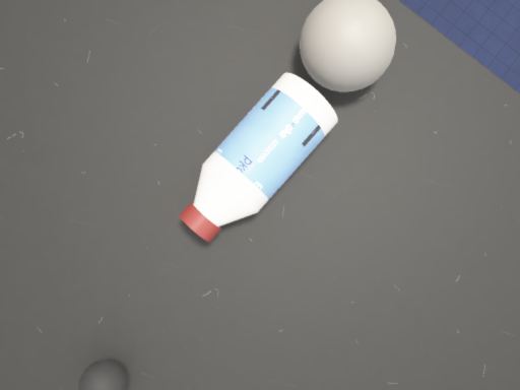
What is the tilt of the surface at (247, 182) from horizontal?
18 deg
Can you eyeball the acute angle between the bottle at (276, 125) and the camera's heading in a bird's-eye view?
40 deg
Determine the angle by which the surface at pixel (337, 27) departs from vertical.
68 deg
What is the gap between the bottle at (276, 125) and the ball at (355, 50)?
0.012 metres
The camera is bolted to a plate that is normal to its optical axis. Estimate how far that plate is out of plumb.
87 deg
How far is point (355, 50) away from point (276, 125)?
0.072 metres
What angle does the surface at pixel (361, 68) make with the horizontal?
51 deg
